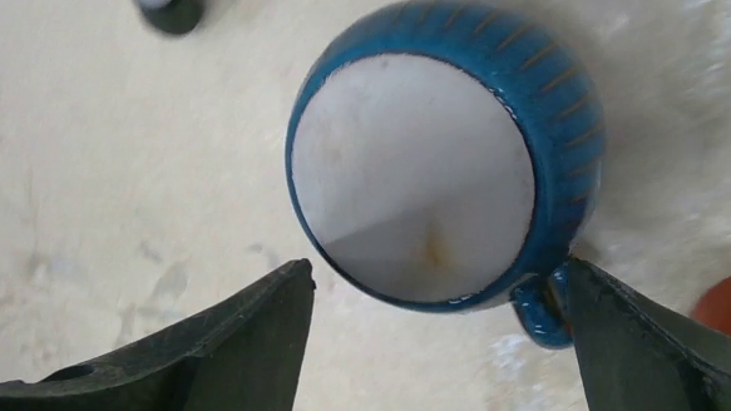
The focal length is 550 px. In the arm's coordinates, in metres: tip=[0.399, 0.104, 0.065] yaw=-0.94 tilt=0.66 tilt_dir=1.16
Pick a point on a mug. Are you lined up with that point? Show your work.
Mug: pixel (445, 144)
Going straight down, the gripper lands at: (435, 301)
Error right in the picture ≈ 0.006 m
Error up in the picture ≈ 0.044 m
Picture right, in the arm's axes = (cos(yaw), sin(yaw)) = (cos(-0.94), sin(-0.94)) = (0.590, -0.808)
Picture up, in the arm's axes = (-sin(yaw), cos(yaw)) = (0.808, 0.590)
Move = error right · picture right + error up · picture up = 0.006 · (0.590, -0.808) + 0.044 · (0.808, 0.590) = (0.039, 0.021) m
New position = tip + move = (0.399, 0.104) + (0.039, 0.021) = (0.438, 0.125) m
Distance to move = √(0.039² + 0.021²) = 0.044 m
Lined up (within 0.02 m)? 0.044 ≥ 0.02, so no
